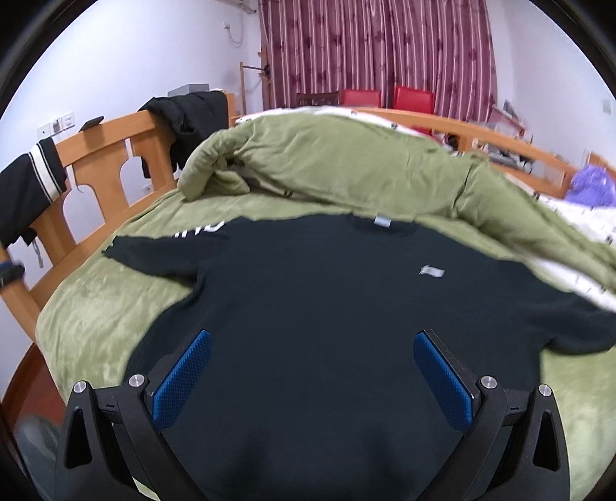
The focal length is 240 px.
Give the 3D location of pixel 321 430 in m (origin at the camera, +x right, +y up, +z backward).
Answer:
(0.008, -0.171, -0.199)

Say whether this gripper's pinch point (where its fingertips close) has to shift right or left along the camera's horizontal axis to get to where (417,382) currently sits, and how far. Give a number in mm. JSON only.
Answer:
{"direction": "right", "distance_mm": 120}

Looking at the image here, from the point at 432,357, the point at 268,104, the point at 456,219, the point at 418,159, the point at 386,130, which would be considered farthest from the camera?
the point at 268,104

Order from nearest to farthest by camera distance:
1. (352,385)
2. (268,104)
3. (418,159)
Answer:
(352,385) < (418,159) < (268,104)

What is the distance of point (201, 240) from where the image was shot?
1.589 ft

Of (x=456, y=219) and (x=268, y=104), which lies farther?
(x=268, y=104)

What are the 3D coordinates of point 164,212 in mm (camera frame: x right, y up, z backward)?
(-507, 169, -686)

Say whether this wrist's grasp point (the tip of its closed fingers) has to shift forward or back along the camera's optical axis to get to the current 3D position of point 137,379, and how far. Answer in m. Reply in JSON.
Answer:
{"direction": "back", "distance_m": 0.067}

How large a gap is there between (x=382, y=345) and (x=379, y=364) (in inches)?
1.20

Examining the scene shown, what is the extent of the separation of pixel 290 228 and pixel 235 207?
0.25 meters

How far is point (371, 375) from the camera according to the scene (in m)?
0.25

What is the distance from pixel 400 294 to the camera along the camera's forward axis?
35.1 centimetres

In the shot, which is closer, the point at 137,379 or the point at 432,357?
the point at 137,379

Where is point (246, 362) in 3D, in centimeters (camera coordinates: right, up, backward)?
(-8.3, -12.4, -26.8)

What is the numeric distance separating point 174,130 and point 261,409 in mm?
878

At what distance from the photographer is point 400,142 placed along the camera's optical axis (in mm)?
678

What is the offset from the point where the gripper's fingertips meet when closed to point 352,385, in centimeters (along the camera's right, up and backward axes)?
(4.3, -10.3, -11.1)

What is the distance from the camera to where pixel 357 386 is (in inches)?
9.39

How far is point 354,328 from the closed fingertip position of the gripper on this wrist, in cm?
19.4

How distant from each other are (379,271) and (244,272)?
0.23m

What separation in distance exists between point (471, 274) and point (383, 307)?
202 millimetres

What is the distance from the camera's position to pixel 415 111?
1565mm

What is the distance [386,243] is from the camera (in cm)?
46.5

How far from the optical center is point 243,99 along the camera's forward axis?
1.77 metres

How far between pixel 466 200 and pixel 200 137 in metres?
0.88

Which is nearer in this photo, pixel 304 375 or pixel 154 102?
pixel 304 375

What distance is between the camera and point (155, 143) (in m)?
0.68
